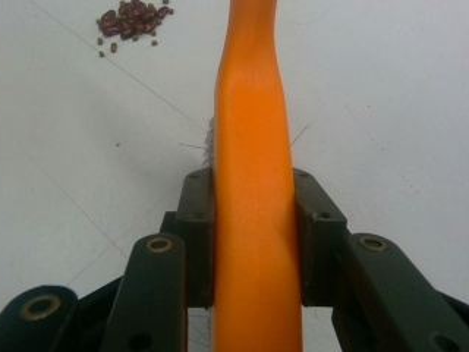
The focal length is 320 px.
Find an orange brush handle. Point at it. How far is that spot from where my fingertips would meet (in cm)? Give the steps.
Where the fingertips would meet: pixel (243, 194), depth ≈ 11.2 cm
Orange brush handle: pixel (255, 314), depth ≈ 7.6 cm
Forward = object depth - fingertip depth = 7.6 - 11.2 = -3.6 cm
Right of the fingertips ≈ 0.0 cm
Down from the fingertips ≈ 2.7 cm
Straight-line distance = sqrt(forward^2 + right^2 + down^2) = sqrt((-3.6)^2 + 0.0^2 + 2.7^2) = 4.5 cm
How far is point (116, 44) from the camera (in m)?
0.257
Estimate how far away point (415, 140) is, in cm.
21.9
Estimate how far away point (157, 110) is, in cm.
22.7
